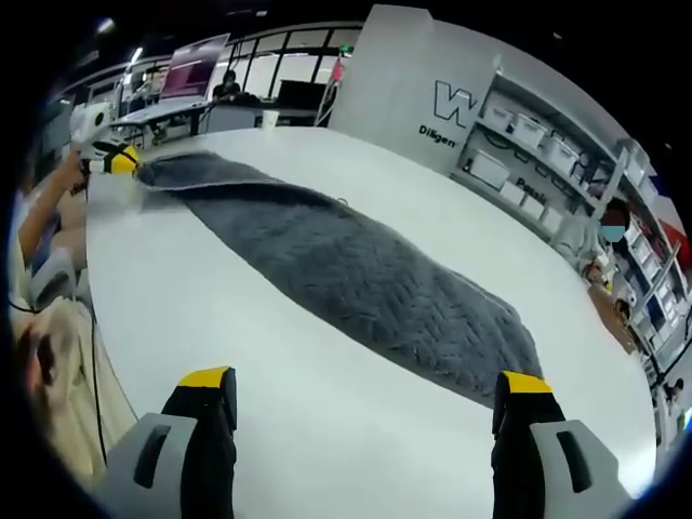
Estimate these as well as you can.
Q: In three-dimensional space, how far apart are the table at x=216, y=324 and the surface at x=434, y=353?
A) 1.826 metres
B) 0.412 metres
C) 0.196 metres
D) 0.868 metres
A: C
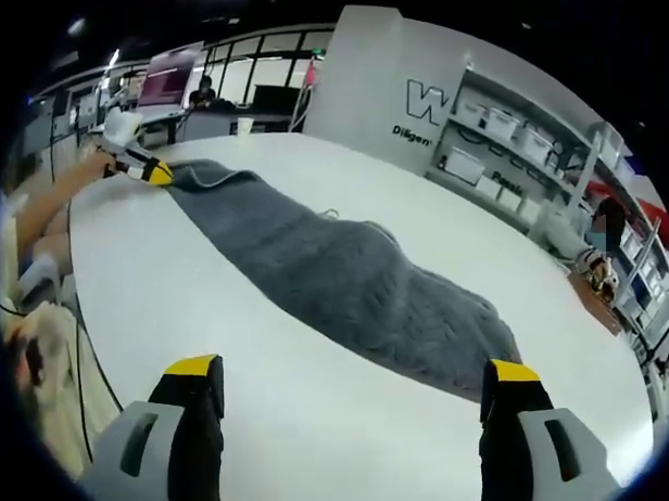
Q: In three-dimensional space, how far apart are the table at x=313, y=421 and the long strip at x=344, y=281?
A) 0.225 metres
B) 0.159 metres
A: B
